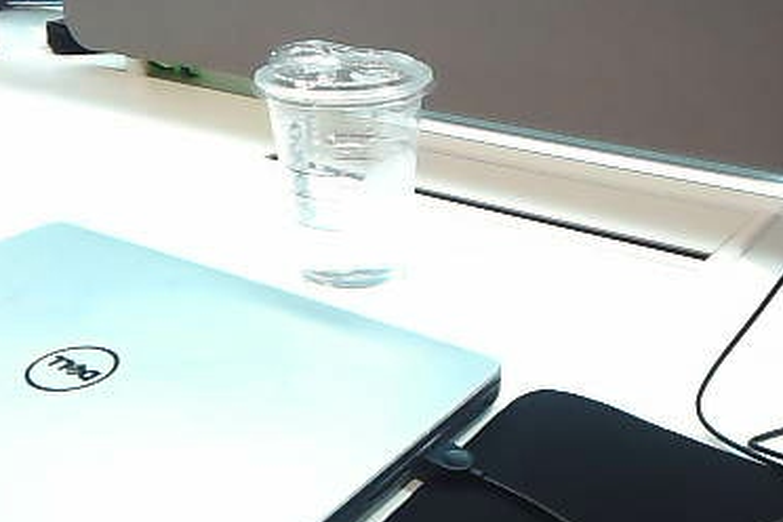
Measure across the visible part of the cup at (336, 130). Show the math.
Actual size: about 13.2 cm
Edges: (315, 282), (348, 46)
Apparent size = sqrt((348 - 315)^2 + (282 - 46)^2) = 238 px
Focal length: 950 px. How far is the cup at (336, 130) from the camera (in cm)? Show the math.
Depth = focal length * actual size / apparent size = 950 * 13.2 / 238 = 52.7 cm
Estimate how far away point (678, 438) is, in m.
0.404
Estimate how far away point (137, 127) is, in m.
0.843
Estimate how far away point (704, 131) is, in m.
0.690
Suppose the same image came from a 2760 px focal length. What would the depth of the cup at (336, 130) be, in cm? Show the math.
Depth = focal length * actual size / apparent size = 2760 * 13.2 / 238 = 153.1 cm
